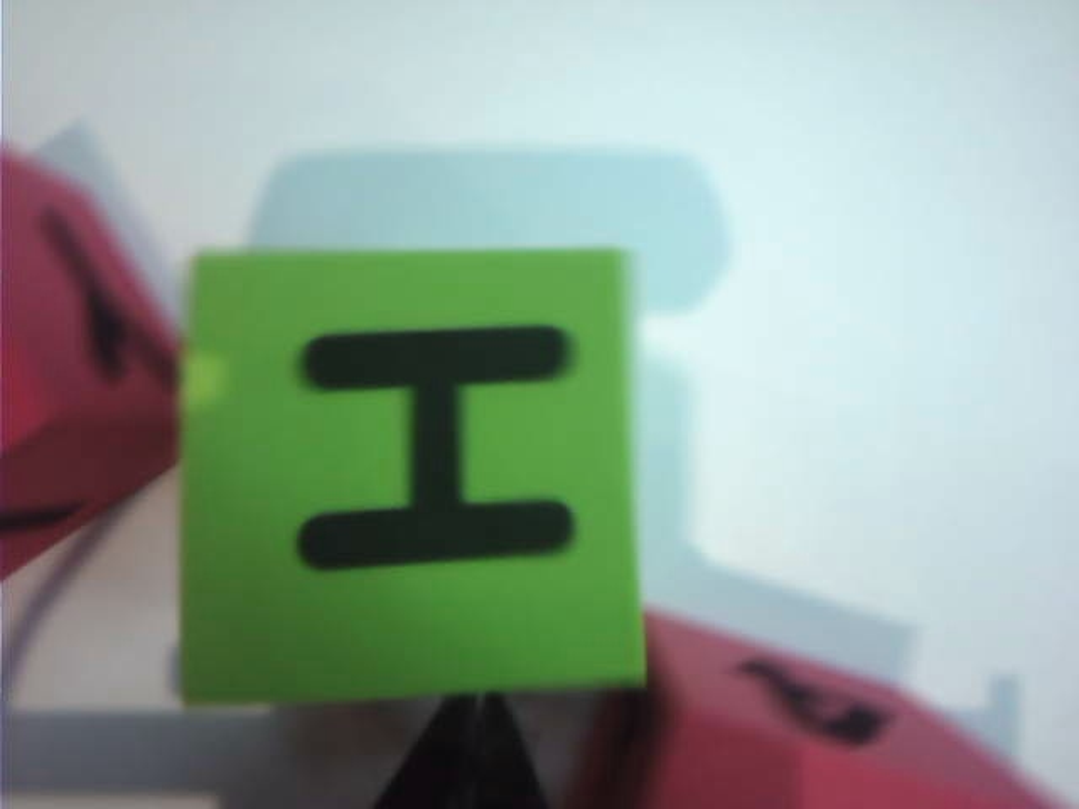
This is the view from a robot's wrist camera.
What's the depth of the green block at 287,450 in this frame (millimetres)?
About 83 mm.
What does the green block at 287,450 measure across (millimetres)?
About 48 mm, judging by the image.
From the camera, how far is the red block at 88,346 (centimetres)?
About 10.4 cm.
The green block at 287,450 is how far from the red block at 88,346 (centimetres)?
I'd say 4.1 cm.
